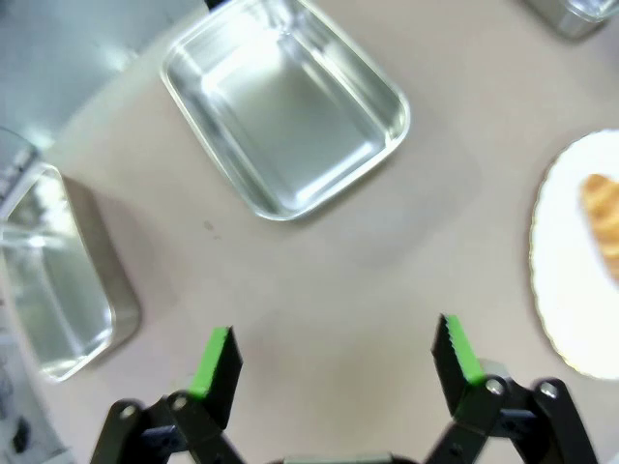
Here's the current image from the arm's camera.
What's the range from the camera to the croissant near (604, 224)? 21.1 cm
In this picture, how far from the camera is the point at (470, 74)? 26.6 cm
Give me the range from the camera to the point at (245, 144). 28.8 cm
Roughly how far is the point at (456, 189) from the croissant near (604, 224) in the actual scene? 13.3 cm
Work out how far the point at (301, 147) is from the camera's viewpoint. 28.0 cm
